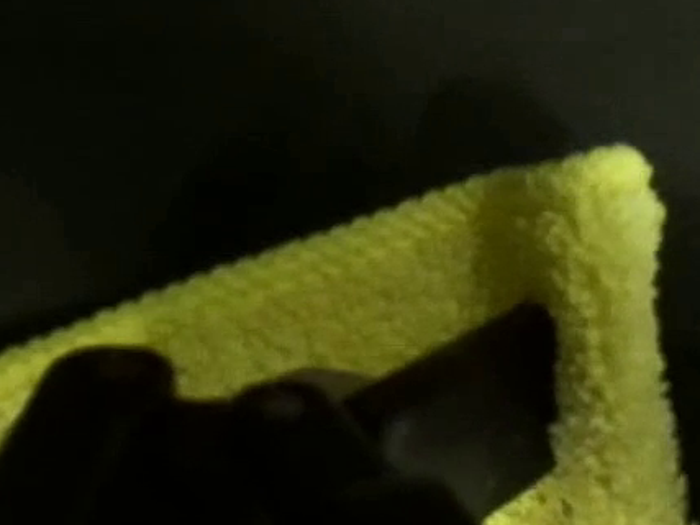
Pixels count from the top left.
Guess how far the point at x=476, y=369 is from the lens. Give it in cm. Digits only. Answer: 14
Let me know the depth of the point at x=356, y=392. Give it in cm. Digits only. Answer: 13
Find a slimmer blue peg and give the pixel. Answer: No slimmer blue peg visible
